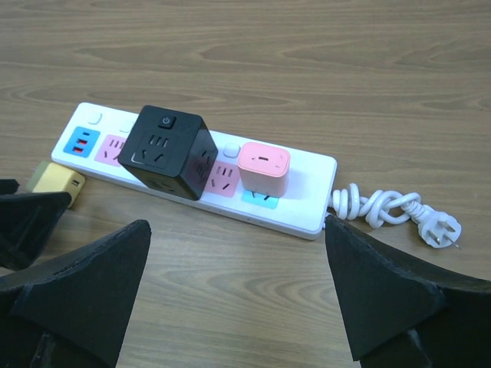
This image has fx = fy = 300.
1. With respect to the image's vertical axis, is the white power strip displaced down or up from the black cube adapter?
down
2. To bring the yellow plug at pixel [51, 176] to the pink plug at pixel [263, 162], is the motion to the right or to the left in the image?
right
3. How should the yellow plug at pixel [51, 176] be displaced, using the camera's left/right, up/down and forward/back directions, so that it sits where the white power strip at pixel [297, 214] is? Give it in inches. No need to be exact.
10 to the right, 1 down, 2 back
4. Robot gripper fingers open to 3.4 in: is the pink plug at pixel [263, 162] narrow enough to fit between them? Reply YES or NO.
YES
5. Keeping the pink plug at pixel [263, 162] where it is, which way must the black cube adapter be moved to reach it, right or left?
right
